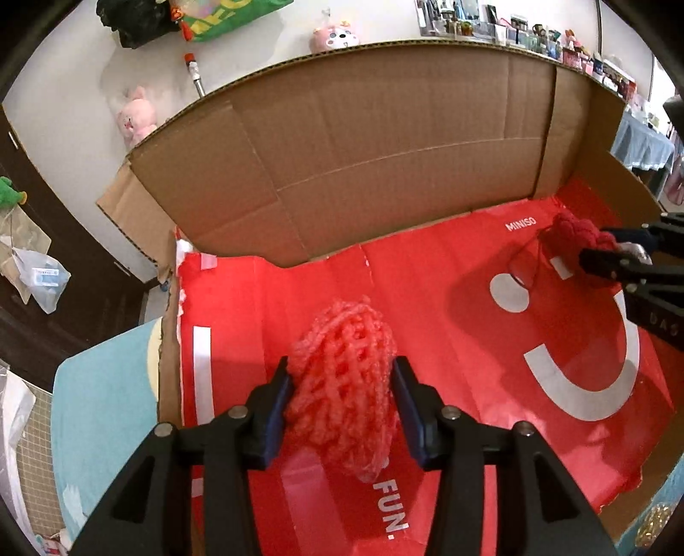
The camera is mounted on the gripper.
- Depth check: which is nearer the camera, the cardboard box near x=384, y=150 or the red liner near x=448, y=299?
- Should be the cardboard box.
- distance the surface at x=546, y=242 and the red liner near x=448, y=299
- It comes to 112 mm.
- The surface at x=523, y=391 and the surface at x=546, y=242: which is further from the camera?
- The surface at x=546, y=242 is the more distant one.
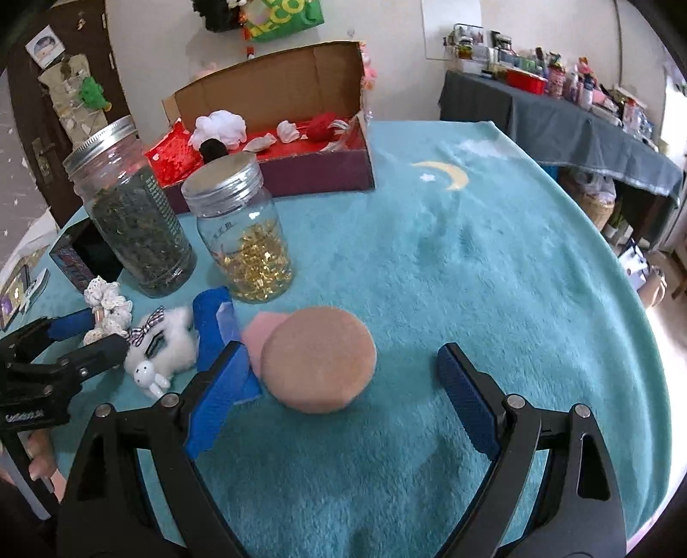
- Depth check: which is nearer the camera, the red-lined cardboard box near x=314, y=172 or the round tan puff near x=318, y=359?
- Should be the round tan puff.
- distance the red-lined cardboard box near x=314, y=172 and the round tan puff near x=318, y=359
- It comes to 153 mm.
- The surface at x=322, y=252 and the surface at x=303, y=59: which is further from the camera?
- The surface at x=303, y=59 is the more distant one.
